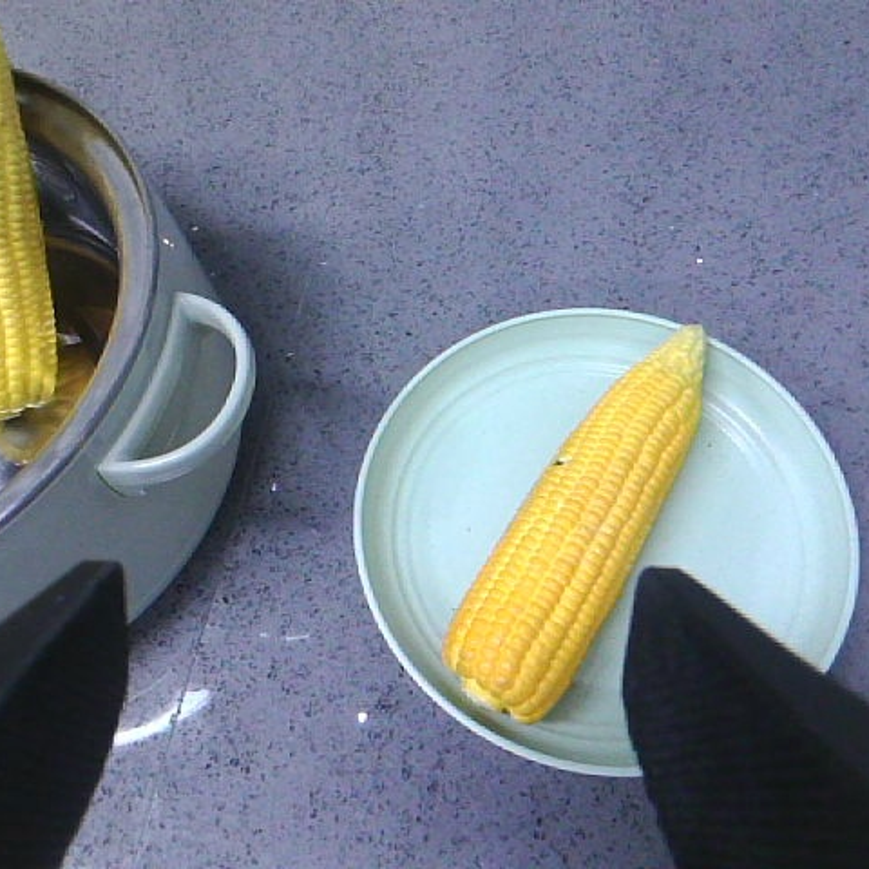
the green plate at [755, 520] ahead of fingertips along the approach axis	22.5 cm
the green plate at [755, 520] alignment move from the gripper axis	15.2 cm to the right, 10.6 cm down
